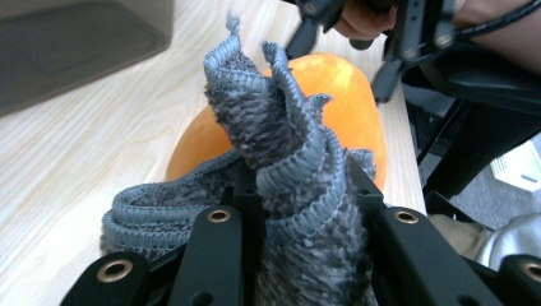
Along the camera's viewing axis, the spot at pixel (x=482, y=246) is 32.4 cm out.
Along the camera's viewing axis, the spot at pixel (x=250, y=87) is 8.7 cm out.
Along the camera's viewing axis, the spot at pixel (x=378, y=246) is 7.1 cm out.
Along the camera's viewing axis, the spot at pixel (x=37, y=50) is 24.9 cm out.
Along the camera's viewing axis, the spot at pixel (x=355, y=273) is 6.9 cm out.
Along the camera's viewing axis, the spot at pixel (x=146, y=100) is 24.8 cm out.
